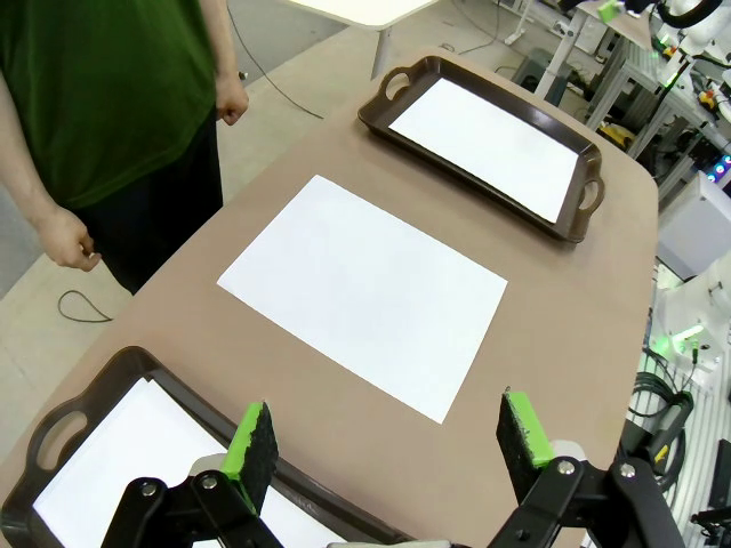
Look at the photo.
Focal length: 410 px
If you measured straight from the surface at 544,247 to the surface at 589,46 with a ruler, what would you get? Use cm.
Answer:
The distance from the surface at 544,247 to the surface at 589,46 is 342.9 centimetres.
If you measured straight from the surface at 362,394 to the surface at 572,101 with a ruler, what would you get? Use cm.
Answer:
The distance from the surface at 362,394 to the surface at 572,101 is 272.5 centimetres.
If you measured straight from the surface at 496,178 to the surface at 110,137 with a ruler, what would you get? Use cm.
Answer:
The distance from the surface at 496,178 to the surface at 110,137 is 56.8 centimetres.
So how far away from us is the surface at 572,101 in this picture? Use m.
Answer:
In camera coordinates, the surface at 572,101 has a depth of 2.351 metres.
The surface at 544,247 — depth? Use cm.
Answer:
Measured from the camera, the surface at 544,247 is 56.3 centimetres away.
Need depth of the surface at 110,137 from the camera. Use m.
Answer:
The surface at 110,137 appears at a camera distance of 0.462 metres.
